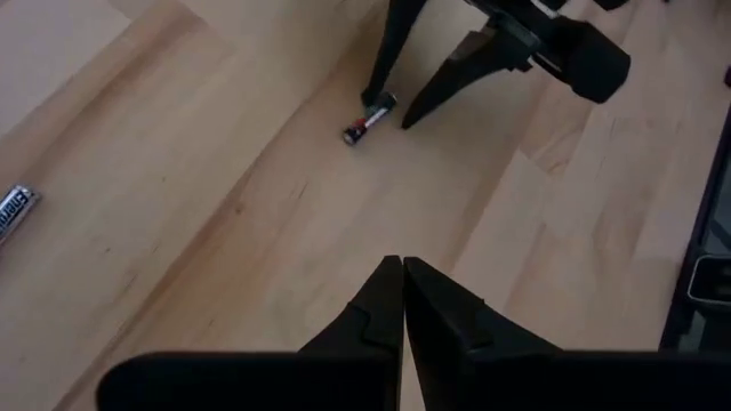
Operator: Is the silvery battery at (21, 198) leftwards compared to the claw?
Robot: Yes.
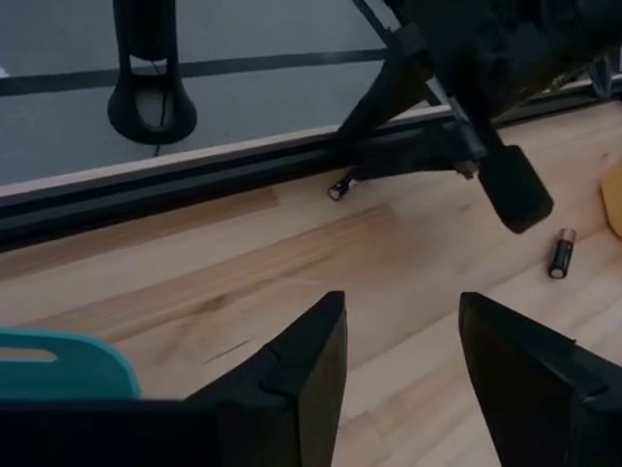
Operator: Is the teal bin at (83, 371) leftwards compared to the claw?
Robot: Yes.
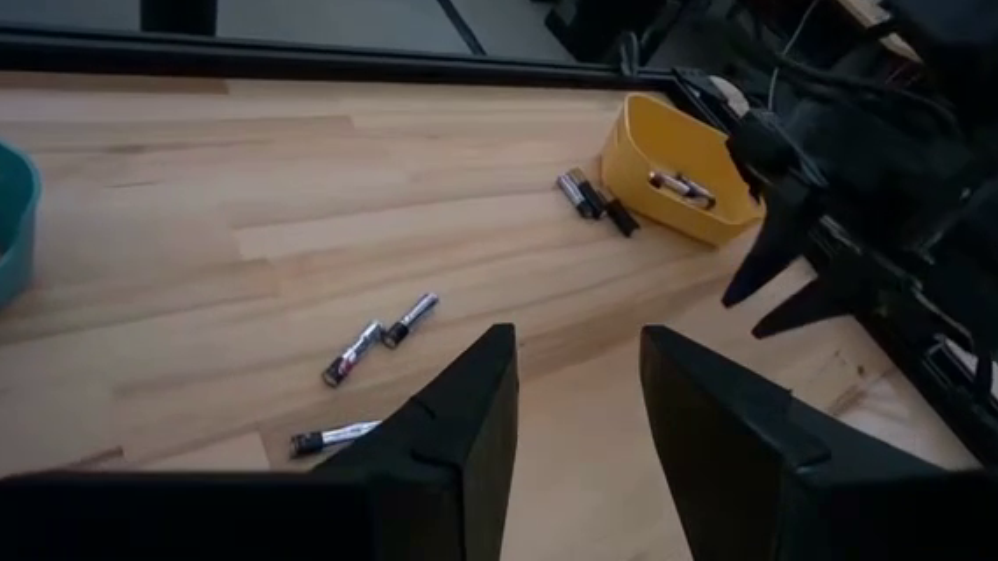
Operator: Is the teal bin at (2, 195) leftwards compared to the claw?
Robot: Yes.
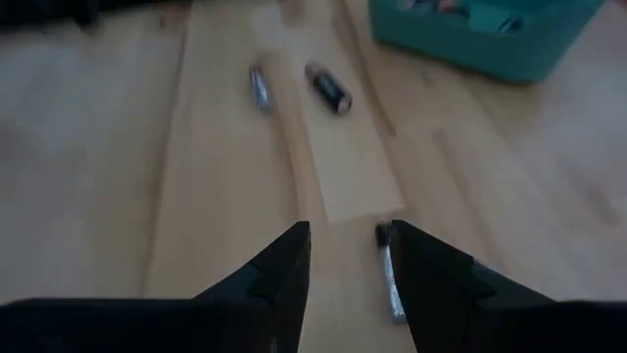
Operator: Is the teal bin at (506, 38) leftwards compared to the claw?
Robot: No.
